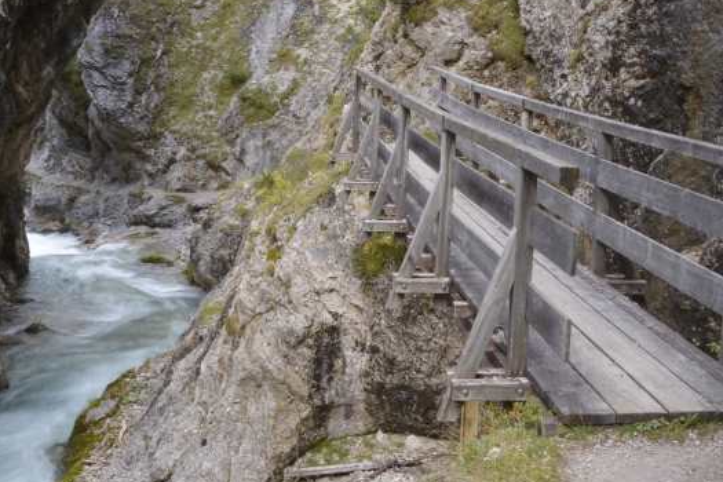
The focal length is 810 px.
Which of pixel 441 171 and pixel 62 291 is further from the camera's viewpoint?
pixel 62 291

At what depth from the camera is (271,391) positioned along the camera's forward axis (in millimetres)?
10190

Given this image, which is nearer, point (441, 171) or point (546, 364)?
point (546, 364)

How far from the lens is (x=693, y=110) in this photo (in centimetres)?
893

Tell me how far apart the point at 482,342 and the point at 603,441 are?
108 cm

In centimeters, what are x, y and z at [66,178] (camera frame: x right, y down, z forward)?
(-1486, -316, 3994)

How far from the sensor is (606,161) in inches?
260

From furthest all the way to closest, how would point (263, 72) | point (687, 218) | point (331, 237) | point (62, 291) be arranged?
point (263, 72), point (62, 291), point (331, 237), point (687, 218)

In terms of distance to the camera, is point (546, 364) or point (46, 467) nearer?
point (546, 364)

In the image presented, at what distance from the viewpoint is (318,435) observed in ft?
31.7

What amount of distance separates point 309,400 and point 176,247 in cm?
2097

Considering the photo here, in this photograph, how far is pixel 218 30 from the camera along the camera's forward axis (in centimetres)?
3852

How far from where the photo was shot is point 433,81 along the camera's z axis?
1477 cm

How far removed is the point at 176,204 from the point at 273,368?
2453 centimetres

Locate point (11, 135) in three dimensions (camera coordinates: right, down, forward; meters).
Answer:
(-8.72, -2.63, 19.62)

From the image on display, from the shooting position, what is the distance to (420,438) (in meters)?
8.90

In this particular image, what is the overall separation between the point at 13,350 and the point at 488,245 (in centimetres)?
1474

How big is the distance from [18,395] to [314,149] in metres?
7.74

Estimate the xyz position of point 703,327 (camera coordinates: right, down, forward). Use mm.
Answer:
(3216, 802, 7944)

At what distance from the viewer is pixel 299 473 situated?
29.8 feet

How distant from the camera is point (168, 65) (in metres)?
37.8

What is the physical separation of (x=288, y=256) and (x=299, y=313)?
111 centimetres

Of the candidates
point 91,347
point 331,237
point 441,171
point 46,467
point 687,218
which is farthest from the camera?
point 91,347
